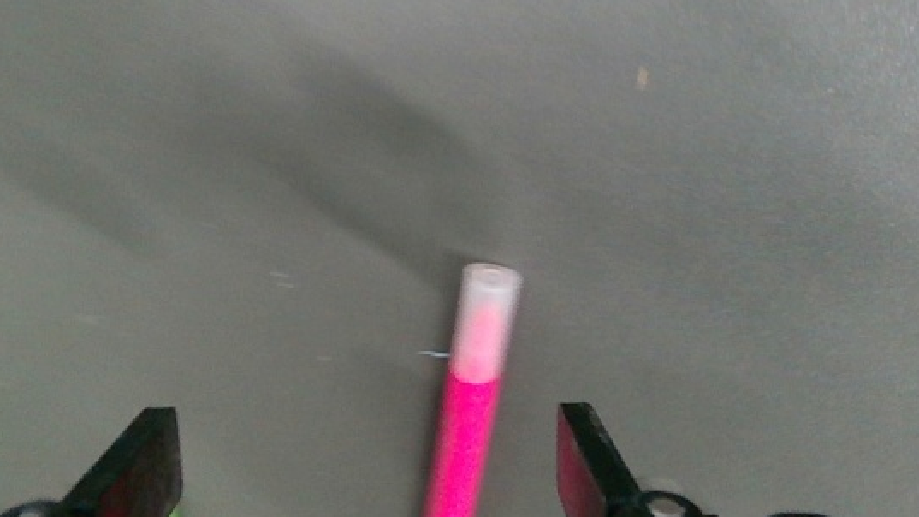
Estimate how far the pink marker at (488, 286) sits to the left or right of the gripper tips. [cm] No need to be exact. Right by 3 cm.
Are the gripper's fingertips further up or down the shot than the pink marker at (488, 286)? Down.
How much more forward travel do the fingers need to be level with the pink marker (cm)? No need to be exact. ~3 cm.
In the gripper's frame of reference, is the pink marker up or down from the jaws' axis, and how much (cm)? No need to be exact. Up by 3 cm.
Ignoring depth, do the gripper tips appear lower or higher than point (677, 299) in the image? Lower.
